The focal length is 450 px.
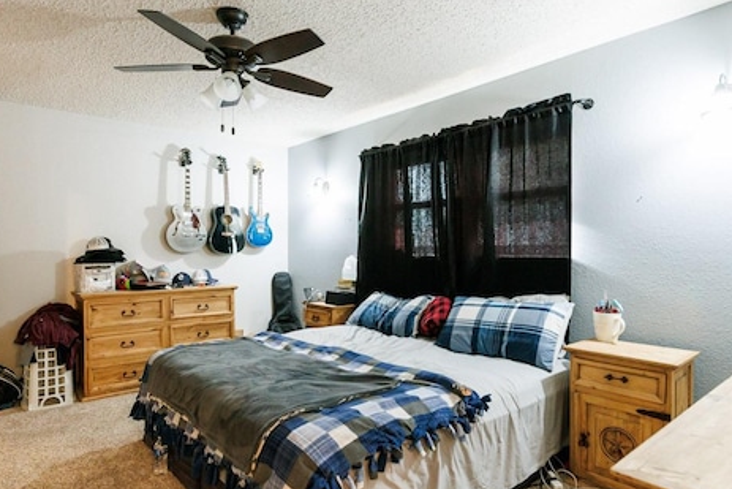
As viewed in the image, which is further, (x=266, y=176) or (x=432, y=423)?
(x=266, y=176)

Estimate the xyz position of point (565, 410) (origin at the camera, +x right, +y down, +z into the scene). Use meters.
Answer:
(1.10, 0.92, 2.46)

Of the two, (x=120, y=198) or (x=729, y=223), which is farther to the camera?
(x=120, y=198)

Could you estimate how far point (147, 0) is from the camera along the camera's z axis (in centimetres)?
221

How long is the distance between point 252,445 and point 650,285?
7.45ft

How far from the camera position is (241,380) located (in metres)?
1.99

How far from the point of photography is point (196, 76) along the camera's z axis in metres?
3.19

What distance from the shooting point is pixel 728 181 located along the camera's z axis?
228 cm

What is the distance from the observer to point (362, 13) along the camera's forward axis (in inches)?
93.7

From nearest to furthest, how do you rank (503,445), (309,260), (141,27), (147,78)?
1. (503,445)
2. (141,27)
3. (147,78)
4. (309,260)

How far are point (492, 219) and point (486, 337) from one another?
904mm

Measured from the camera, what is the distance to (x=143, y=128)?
4313mm

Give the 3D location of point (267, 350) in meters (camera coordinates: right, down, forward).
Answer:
(-0.58, 0.62, 2.58)

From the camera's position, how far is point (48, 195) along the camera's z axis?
3.83 meters

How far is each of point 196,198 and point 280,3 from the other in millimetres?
2831

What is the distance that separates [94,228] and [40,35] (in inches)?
76.0

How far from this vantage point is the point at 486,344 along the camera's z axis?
104 inches

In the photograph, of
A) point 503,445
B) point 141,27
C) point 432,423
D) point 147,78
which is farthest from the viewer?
point 147,78

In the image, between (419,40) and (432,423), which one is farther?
(419,40)

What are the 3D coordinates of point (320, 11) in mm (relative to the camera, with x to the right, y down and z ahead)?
(-240, -1206, 2355)

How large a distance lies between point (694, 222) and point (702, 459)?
189 centimetres

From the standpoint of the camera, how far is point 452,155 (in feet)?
11.3

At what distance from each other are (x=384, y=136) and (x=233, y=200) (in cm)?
187
